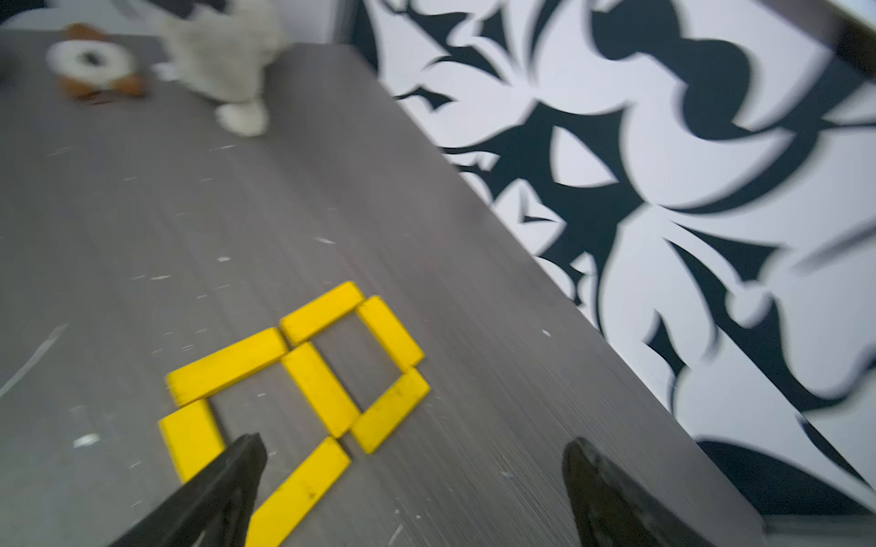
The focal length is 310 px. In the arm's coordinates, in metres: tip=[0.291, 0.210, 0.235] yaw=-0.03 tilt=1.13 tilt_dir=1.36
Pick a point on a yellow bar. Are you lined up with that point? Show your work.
Yellow bar: at (311, 479)
Spot straight below the gripper: (335, 493)
Gap right in the picture ≈ -0.022 m
Gap up in the picture ≈ 0.007 m
Picture right, in the arm's axes = (cos(yaw), sin(yaw)) = (cos(-0.03), sin(-0.03)) = (1.000, -0.030)
Picture up, in the arm's axes = (-sin(yaw), cos(yaw)) = (0.030, 1.000)
Move = gap right * picture right + gap up * picture up = -0.022 * (1.000, -0.030) + 0.007 * (0.030, 1.000) = (-0.022, 0.008) m
New position = tip + move = (0.291, 0.210) + (-0.022, 0.008) = (0.269, 0.218) m
Length of the move = sqrt((-0.022)^2 + 0.008^2) = 0.023 m
Lined up (within 0.02 m)? 0.023 >= 0.02, so no
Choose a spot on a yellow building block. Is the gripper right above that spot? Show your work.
Yellow building block: at (320, 386)
Spot straight below the gripper: (335, 493)
Gap right in the picture ≈ -0.029 m
Gap up in the picture ≈ 0.079 m
Picture right, in the arm's axes = (cos(yaw), sin(yaw)) = (cos(-0.03), sin(-0.03)) = (1.000, -0.030)
Picture up, in the arm's axes = (-sin(yaw), cos(yaw)) = (0.030, 1.000)
Move = gap right * picture right + gap up * picture up = -0.029 * (1.000, -0.030) + 0.079 * (0.030, 1.000) = (-0.027, 0.080) m
New position = tip + move = (0.291, 0.210) + (-0.027, 0.080) = (0.264, 0.290) m
Length of the move = sqrt((-0.027)^2 + 0.080^2) = 0.084 m
Lined up (within 0.02 m)? 0.084 >= 0.02, so no
